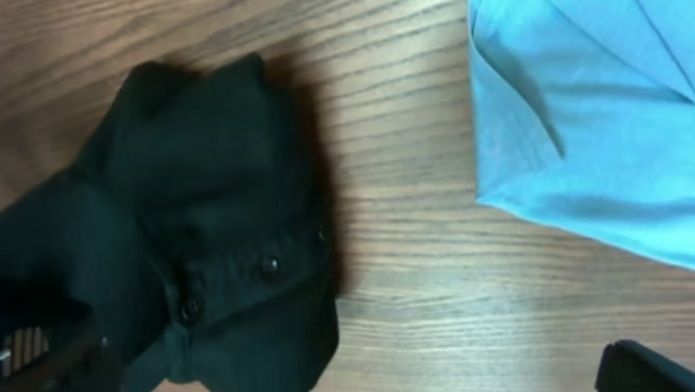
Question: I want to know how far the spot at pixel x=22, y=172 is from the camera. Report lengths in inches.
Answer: about 14.8 inches

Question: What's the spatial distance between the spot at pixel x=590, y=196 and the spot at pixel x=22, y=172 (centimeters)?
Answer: about 38.0 centimeters

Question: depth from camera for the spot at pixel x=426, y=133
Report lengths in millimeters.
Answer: about 274 millimeters

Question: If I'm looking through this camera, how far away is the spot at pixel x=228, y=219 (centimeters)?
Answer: about 26.6 centimeters

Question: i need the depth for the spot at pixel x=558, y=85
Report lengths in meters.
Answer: about 0.245 meters

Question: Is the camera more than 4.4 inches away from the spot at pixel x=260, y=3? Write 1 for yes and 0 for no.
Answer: 1

